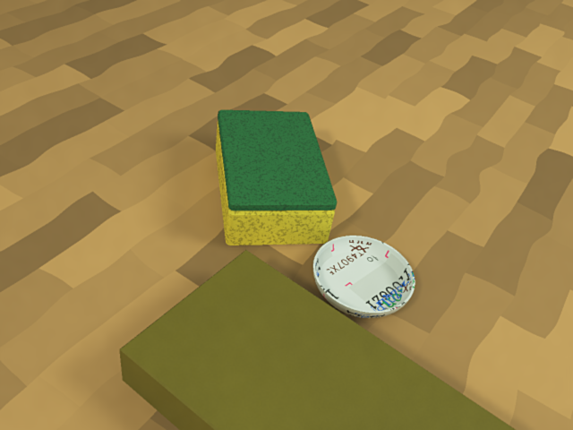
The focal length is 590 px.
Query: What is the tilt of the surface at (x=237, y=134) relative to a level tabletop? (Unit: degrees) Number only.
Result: 0
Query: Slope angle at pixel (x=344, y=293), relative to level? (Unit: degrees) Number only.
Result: 0
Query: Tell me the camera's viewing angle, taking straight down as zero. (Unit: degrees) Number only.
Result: 48
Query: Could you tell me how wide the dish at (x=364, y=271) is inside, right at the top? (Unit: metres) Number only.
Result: 0.054
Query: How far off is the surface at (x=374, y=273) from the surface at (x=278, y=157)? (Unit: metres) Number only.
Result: 0.088
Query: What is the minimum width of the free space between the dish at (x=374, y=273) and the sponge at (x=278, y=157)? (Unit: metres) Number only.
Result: 0.006
